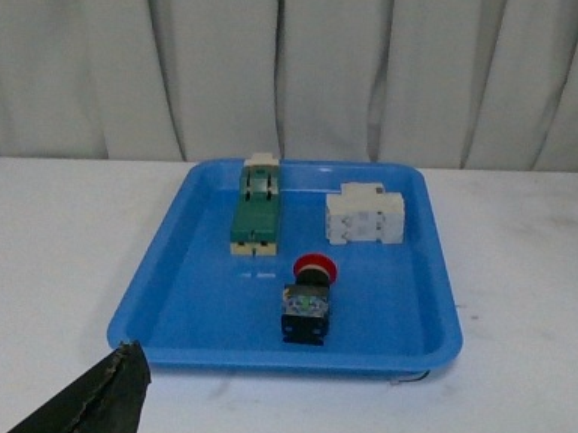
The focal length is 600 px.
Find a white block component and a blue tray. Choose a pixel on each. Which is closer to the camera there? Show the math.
White block component: at (362, 211), depth ≈ 58.6 cm
Blue tray: at (200, 305), depth ≈ 51.2 cm
Compare the depths: 51.2 < 58.6
Answer: blue tray
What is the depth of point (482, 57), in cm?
66.8
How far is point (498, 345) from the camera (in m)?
0.480
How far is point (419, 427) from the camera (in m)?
0.408
